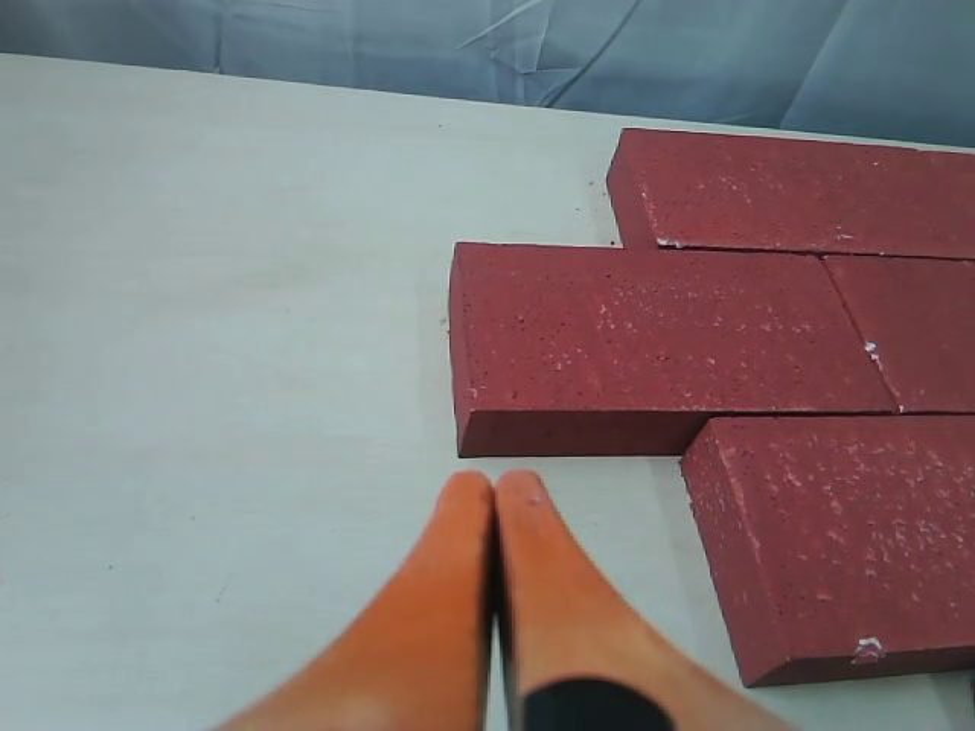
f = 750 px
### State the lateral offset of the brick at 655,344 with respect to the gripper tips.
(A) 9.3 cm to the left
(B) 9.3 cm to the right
B

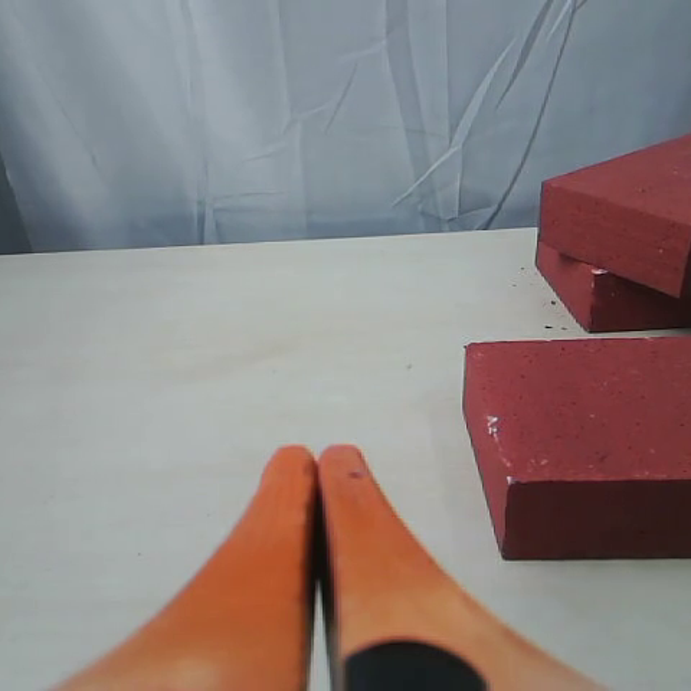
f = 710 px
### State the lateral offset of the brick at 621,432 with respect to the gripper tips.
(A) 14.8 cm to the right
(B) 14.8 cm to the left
A

